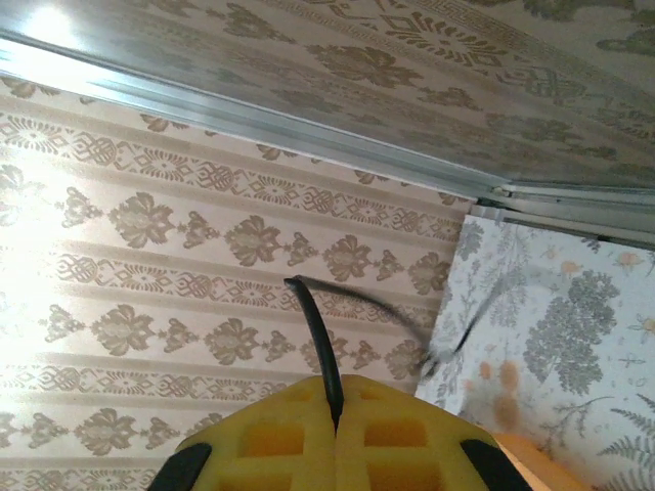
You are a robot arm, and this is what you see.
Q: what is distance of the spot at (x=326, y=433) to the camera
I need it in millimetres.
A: Roughly 66 mm from the viewpoint.
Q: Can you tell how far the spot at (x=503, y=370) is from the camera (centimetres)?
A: Its depth is about 46.7 cm.
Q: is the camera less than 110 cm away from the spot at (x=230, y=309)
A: yes
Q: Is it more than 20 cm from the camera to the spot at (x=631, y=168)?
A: yes
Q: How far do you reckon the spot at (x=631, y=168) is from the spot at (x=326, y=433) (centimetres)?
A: The distance is about 37.2 cm.
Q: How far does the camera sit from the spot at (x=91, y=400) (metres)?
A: Around 0.501 m.
